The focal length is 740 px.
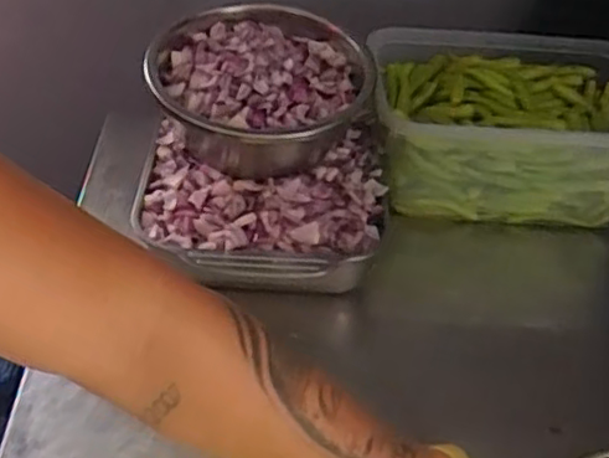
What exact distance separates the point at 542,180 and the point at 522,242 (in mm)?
89

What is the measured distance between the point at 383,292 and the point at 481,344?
138mm

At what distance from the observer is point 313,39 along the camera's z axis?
2.803 feet

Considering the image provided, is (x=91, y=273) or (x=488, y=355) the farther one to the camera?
(x=488, y=355)

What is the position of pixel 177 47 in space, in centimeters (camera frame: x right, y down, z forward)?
(-14.8, -21.2, 85.1)

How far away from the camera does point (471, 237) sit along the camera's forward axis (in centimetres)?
92.9

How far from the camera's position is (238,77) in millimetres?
799

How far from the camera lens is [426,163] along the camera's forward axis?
859 millimetres

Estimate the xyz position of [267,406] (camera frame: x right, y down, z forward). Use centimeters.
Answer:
(-2.1, 9.8, 42.0)

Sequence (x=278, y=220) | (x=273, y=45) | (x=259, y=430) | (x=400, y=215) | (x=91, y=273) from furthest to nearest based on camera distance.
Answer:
(x=400, y=215), (x=273, y=45), (x=278, y=220), (x=259, y=430), (x=91, y=273)

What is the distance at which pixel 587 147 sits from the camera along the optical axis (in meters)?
0.83

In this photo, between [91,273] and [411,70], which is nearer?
[91,273]

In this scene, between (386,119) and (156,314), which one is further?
(386,119)

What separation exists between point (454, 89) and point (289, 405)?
2.010 ft

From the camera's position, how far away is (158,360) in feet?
1.25

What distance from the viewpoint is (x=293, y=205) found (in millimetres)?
775

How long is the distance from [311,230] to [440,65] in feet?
1.14

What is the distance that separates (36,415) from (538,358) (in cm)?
60.0

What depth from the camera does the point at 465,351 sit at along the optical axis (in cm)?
98.2

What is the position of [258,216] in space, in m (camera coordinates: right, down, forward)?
(-0.048, -0.013, 0.769)

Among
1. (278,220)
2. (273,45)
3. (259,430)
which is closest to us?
(259,430)

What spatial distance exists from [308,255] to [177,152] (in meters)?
0.21

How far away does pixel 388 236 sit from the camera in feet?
3.11
